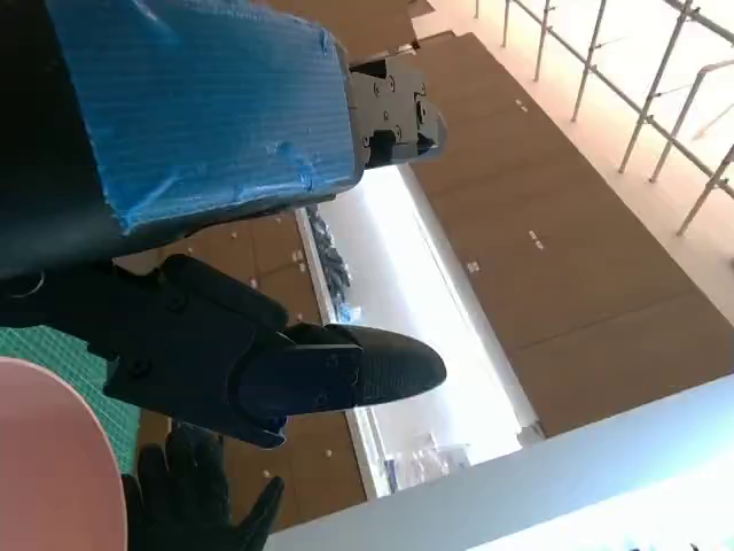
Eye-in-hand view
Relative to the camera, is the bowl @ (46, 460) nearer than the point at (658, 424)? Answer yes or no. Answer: yes
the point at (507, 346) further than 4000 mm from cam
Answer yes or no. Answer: no
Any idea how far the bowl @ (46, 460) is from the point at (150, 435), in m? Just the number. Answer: 1.408
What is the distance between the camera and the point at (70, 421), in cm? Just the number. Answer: 30.7
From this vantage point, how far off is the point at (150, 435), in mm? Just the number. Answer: 1549
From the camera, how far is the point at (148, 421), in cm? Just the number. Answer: 158.5
